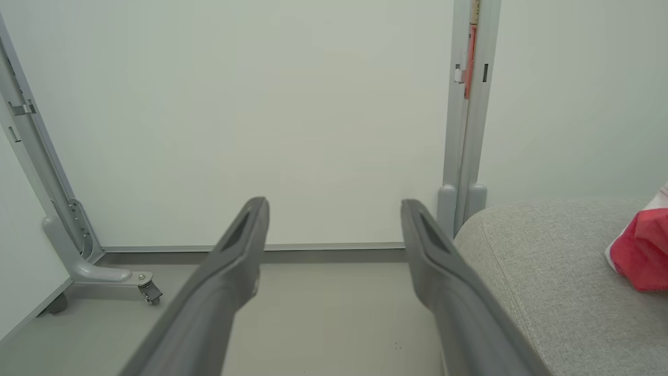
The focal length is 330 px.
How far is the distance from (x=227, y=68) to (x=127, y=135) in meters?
0.308

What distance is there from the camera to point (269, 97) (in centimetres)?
70.7

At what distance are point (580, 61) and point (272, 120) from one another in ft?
2.062

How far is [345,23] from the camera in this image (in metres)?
0.635

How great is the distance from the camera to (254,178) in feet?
2.606

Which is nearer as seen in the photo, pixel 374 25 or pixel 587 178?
pixel 374 25

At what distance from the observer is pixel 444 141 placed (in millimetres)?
727

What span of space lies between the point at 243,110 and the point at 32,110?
0.520 metres

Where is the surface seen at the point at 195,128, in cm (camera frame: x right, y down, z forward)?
(-31.9, -13.7, 74.8)

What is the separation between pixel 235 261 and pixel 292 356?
26.25 inches

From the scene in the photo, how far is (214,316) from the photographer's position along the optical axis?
0.233ft

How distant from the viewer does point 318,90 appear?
0.694m

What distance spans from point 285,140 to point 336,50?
0.729ft

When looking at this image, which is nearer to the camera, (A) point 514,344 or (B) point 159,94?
(A) point 514,344

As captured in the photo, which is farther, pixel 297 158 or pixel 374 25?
pixel 297 158

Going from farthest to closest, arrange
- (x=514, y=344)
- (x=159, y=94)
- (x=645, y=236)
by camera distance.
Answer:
(x=159, y=94)
(x=645, y=236)
(x=514, y=344)

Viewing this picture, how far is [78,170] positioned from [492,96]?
3.280 ft

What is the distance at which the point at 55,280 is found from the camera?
0.756 metres

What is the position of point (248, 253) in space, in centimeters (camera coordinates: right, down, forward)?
(-2.3, 1.7, 8.8)

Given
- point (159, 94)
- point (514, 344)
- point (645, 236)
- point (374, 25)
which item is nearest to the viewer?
point (514, 344)

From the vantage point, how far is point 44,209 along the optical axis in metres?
0.732

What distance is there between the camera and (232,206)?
2.725 feet

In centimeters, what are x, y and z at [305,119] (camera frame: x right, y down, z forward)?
(-6.3, -15.1, 72.3)
